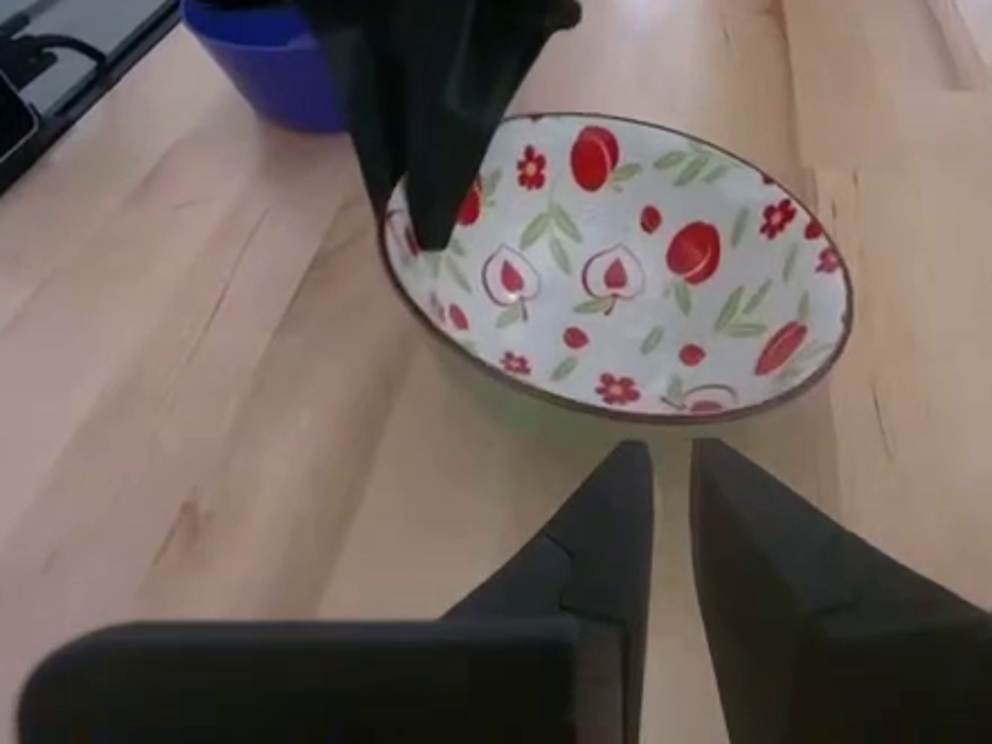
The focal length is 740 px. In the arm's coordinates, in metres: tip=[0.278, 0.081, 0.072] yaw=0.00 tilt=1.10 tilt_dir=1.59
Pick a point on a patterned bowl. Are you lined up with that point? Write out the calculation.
Patterned bowl: pixel (639, 284)
Going straight down, the gripper lands at: (667, 673)
Gap right in the image ≈ -0.004 m
Gap up in the image ≈ 0.106 m
Image right, in the arm's axes = (cos(yaw), sin(yaw)) = (cos(0.00), sin(0.00)) = (1.000, 0.000)
Image up, in the arm's axes = (-sin(yaw), cos(yaw)) = (0.000, 1.000)
Move = gap right × image right + gap up × image up = -0.004 × (1.000, 0.000) + 0.106 × (0.000, 1.000) = (-0.004, 0.106) m
New position = tip + move = (0.278, 0.081) + (-0.004, 0.106) = (0.274, 0.187) m
Distance to move = √((-0.004)² + 0.106²) = 0.106 m
Lined up (within 0.02 m)? 0.106 ≥ 0.02, so no
